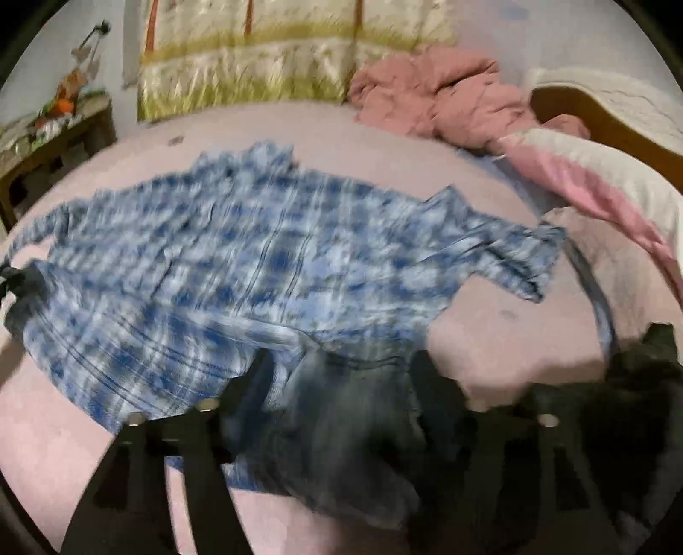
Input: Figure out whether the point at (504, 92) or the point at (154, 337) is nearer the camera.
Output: the point at (154, 337)
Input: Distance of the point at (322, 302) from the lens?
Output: 233 mm
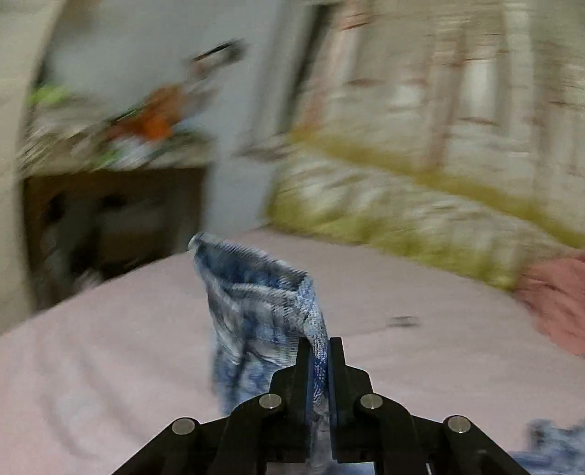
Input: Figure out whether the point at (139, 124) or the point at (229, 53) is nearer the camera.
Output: the point at (139, 124)
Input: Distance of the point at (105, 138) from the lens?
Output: 865 mm
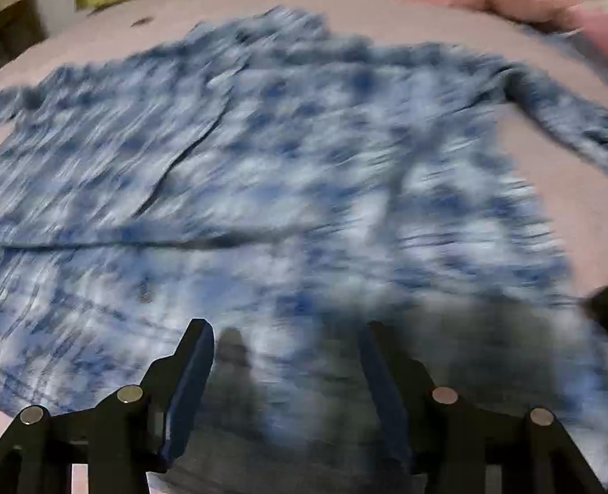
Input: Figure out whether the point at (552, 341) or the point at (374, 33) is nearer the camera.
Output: the point at (552, 341)
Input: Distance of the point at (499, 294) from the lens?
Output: 148 mm
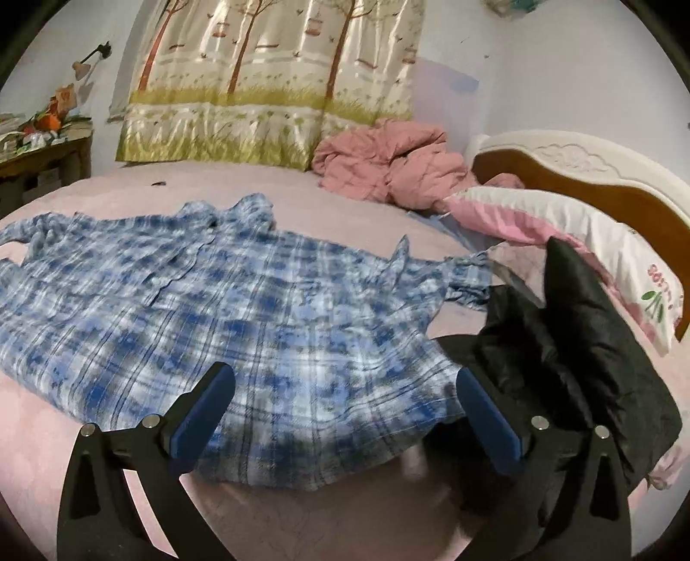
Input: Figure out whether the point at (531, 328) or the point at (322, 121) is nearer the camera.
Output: the point at (531, 328)
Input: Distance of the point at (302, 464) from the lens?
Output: 129 mm
